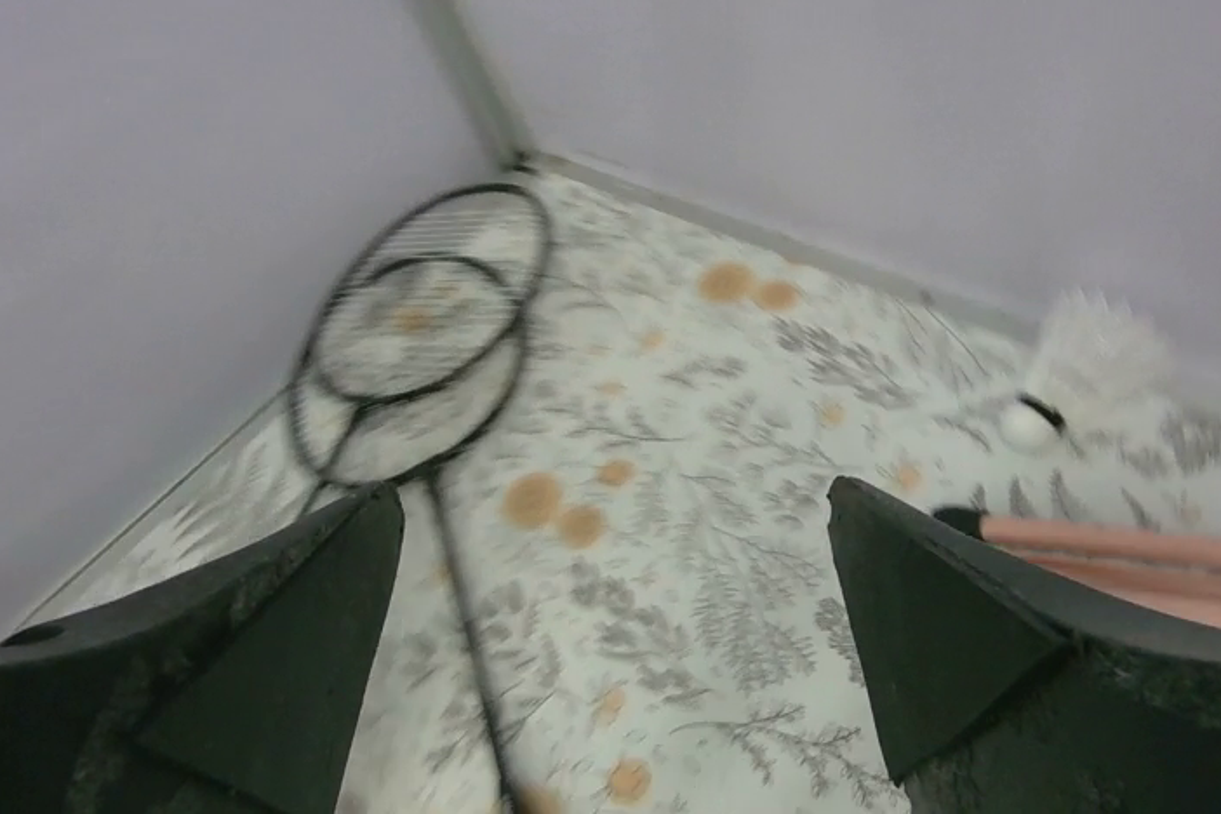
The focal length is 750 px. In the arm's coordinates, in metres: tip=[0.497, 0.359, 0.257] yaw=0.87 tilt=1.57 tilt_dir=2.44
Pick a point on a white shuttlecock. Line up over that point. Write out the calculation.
White shuttlecock: pixel (1100, 360)
Going straight down, the gripper lands at: (785, 787)
Gap right in the picture: about 0.183 m
Gap up in the picture: about 0.166 m
Picture right, in the arm's axes = (cos(yaw), sin(yaw)) = (cos(0.87), sin(0.87)) = (0.645, 0.764)
Picture up, in the arm's axes = (-sin(yaw), cos(yaw)) = (-0.764, 0.645)
Move = gap right * picture right + gap up * picture up = 0.183 * (0.645, 0.764) + 0.166 * (-0.764, 0.645) = (-0.009, 0.247) m
Goal = tip + move = (0.497, 0.359) + (-0.009, 0.247) = (0.488, 0.606) m
Length of the move = sqrt((-0.009)^2 + 0.247^2) = 0.247 m
Lined up already (within 0.02 m)? 0.247 >= 0.02, so no
